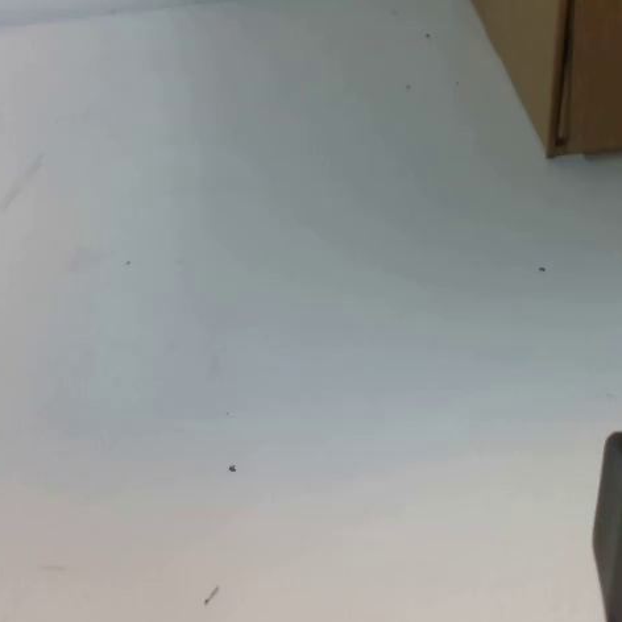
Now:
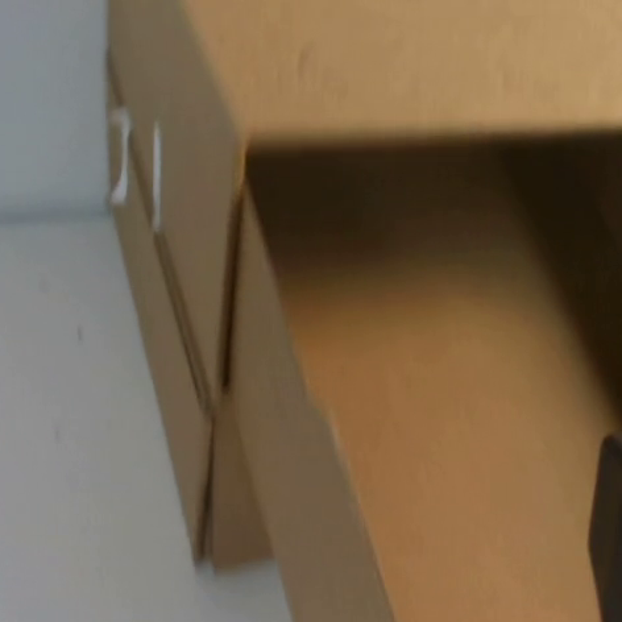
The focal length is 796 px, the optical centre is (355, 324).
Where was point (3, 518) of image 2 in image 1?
[363, 140]
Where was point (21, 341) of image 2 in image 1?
[374, 43]
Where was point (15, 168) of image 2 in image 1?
out of view
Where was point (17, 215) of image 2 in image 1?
out of view
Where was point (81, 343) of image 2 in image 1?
[428, 42]
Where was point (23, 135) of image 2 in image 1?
out of view
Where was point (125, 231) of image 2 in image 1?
out of view
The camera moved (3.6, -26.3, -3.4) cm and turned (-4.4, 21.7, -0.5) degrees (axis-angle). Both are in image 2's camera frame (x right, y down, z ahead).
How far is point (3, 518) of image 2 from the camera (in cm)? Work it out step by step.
Same point in image 1: (363, 140)
Lens distortion: small
Corrected for the turn = (363, 140) rotated by (4.4, -21.7, 0.5) degrees = (46, 56)
Parallax in y = 56 - 518 = -462 px
Pixels from centre = 56 - 324 = -268 px
Depth = (focal length × move down - pixels from centre × move ahead) / parallax = (796 × (-26.3) - (-268) × (-3.4)) / (-462) = (-20934.8 - 911.2) / (-462) = -21846 / (-462) = 47.3 cm
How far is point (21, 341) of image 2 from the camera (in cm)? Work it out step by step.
Same point in image 1: (374, 43)
Lens distortion: small
Corrected for the turn = (374, 43) rotated by (4.4, -21.7, 0.5) degrees = (58, -51)
Parallax in y = -51 - 341 = -392 px
Pixels from centre = -51 - 324 = -375 px
Depth = (focal length × move down - pixels from centre × move ahead) / parallax = (796 × (-26.3) - (-375) × (-3.4)) / (-392) = (-20934.8 - 1275) / (-392) = -22209.8 / (-392) = 56.7 cm
